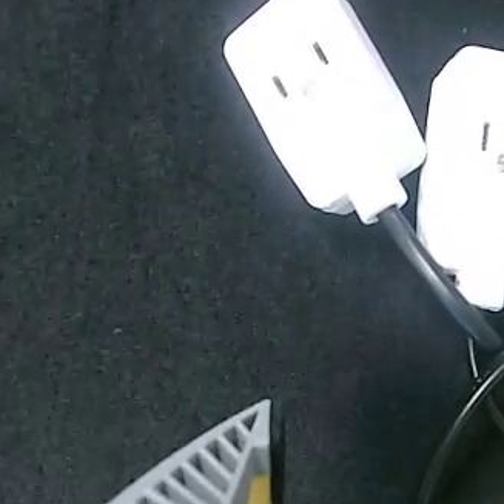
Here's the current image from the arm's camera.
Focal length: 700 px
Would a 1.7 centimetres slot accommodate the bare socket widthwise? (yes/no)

no

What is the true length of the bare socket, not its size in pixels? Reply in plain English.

Based on the photo, the length of the bare socket is estimated at 5.4 centimetres.

